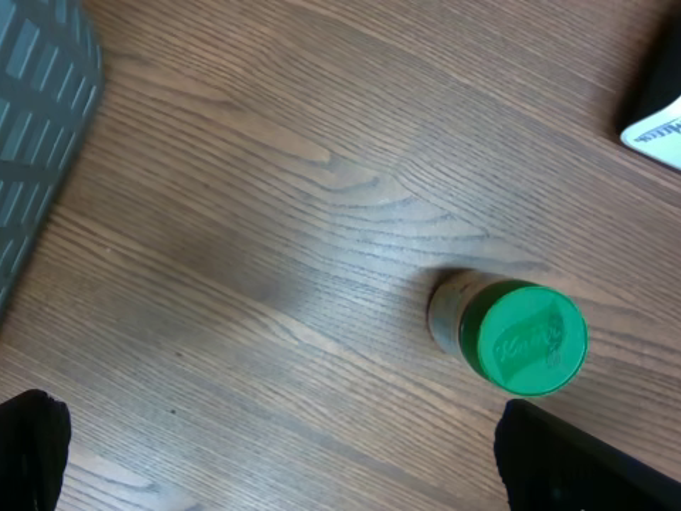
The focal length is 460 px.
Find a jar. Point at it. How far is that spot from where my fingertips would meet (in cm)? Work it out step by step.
Where the fingertips would meet: at (272, 419), depth ≈ 9.5 cm
Jar: at (507, 324), depth ≈ 26.2 cm
Ahead = object depth - fingertip depth = 26.2 - 9.5 = 16.7 cm
Right of the fingertips ≈ 13.2 cm
Down from the fingertips ≈ 0.5 cm
Total distance = √(ahead² + right² + down²) = √(16.7² + 13.2² + 0.5²) = 21.3 cm
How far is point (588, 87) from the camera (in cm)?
33.6
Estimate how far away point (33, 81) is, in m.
0.211
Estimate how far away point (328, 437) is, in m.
0.352
